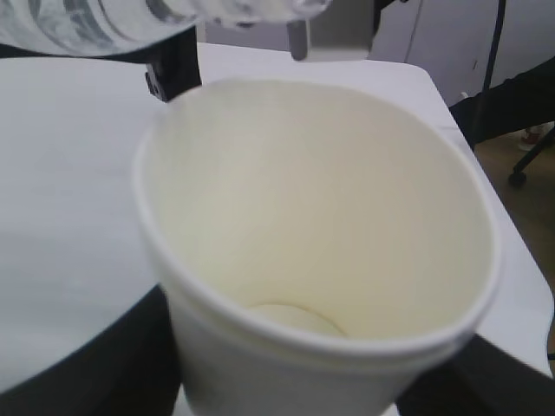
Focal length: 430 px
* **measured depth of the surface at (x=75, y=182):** 32.0 centimetres
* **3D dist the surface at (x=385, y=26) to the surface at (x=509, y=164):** 82.8 centimetres
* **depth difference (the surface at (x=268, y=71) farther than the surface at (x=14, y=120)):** 15.5 centimetres
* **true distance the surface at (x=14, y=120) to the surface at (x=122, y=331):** 38.3 centimetres
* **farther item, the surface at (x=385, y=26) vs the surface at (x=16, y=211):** the surface at (x=385, y=26)
